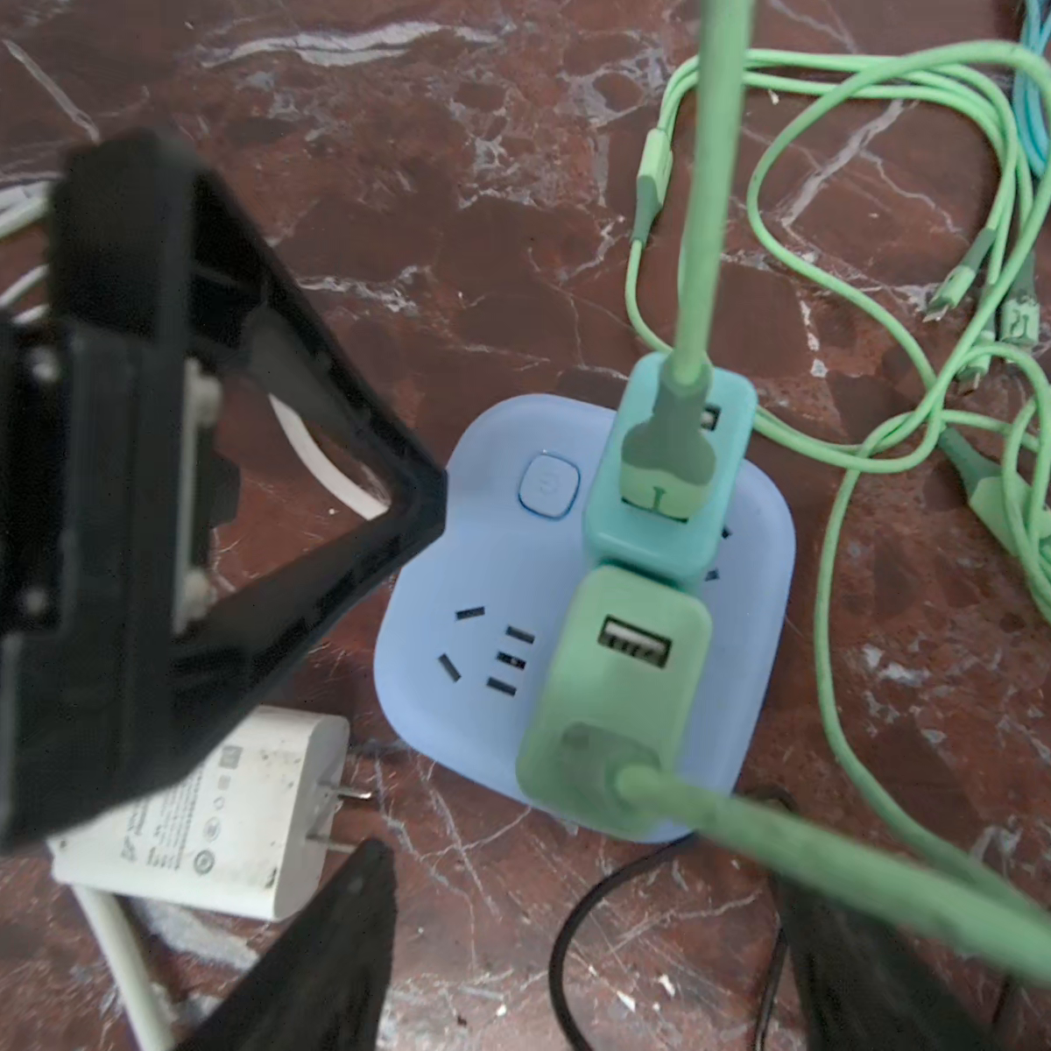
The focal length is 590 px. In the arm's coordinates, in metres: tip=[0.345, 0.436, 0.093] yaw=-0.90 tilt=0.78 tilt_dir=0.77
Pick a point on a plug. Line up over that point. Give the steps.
Plug: at (611, 716)
Spot straight below the gripper: (602, 805)
Error right in the image ≈ 0.006 m
Error up in the image ≈ 0.022 m
Image right, in the arm's axes = (cos(yaw), sin(yaw)) = (cos(-0.90), sin(-0.90)) = (0.622, -0.783)
Image up, in the arm's axes = (-sin(yaw), cos(yaw)) = (0.783, 0.622)
Move = error right * image right + error up * image up = 0.006 * (0.622, -0.783) + 0.022 * (0.783, 0.622) = (0.021, 0.009) m
Target = tip + move = (0.345, 0.436) + (0.021, 0.009) = (0.366, 0.445) m
Distance to move = sqrt(0.021^2 + 0.009^2) = 0.023 m
Lined up before moving (within 0.02 m)? 0.023 >= 0.02, so no
